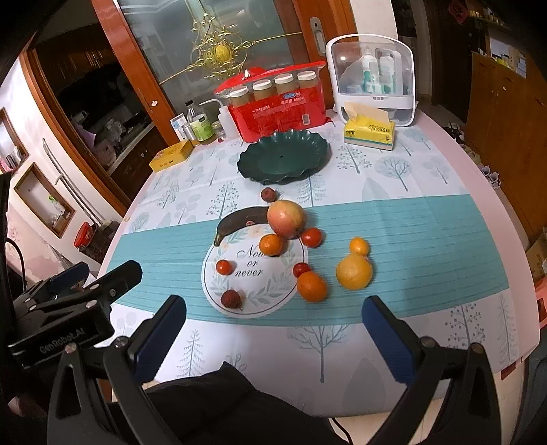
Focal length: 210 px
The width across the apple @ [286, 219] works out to 6.6 cm.
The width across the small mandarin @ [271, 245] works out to 4.1 cm.
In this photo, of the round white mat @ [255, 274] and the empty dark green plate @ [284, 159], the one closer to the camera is the round white mat.
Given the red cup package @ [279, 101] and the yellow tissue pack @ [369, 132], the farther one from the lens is the red cup package.
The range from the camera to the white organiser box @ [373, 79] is 44.2 cm.
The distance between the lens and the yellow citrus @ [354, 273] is 26.6 cm.
